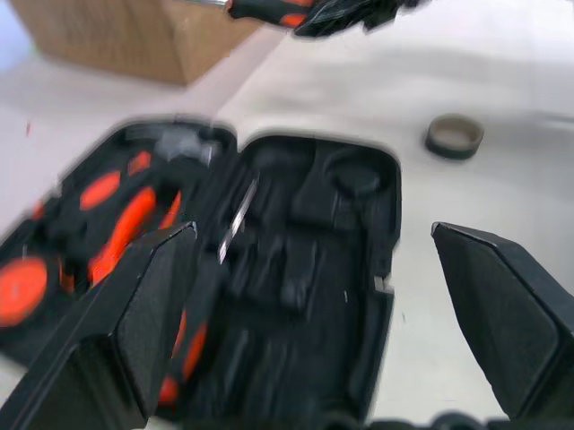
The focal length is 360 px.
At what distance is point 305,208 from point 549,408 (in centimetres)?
21.4

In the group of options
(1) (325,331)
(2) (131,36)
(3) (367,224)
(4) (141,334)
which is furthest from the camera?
(2) (131,36)

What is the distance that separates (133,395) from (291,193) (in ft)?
0.740

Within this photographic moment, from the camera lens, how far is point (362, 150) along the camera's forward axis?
304 millimetres

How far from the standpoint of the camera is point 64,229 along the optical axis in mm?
264

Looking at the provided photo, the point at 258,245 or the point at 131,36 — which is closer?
the point at 258,245

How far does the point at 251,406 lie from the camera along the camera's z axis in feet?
0.609

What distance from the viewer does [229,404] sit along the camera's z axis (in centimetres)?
19.1

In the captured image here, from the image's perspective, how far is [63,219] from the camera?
0.271m

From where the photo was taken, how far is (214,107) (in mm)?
409

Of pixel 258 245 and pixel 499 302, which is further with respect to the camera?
pixel 258 245

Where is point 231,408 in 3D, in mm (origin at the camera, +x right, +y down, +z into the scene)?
(-30, 104, 190)

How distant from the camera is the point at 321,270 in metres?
0.239

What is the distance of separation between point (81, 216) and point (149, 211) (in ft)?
0.168

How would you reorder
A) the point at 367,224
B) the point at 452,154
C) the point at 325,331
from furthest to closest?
the point at 452,154, the point at 367,224, the point at 325,331

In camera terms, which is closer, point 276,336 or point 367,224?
point 276,336

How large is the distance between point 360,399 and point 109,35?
472 mm

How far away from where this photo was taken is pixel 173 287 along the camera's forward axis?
83 millimetres

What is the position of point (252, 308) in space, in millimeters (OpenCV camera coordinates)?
(-23, 60, 229)

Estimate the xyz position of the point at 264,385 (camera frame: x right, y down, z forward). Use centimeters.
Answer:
(-1.3, 9.3, 19.2)

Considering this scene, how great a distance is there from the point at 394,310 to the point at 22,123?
467 millimetres

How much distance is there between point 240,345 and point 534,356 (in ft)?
0.565

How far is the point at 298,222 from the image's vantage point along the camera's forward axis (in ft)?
0.874
